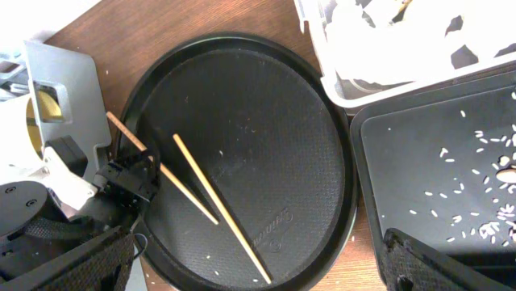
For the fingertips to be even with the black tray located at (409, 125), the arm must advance 183 millimetres.
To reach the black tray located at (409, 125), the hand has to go right.
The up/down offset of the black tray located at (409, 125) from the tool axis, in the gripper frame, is 23 millimetres down.
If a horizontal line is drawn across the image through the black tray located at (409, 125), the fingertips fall below it.
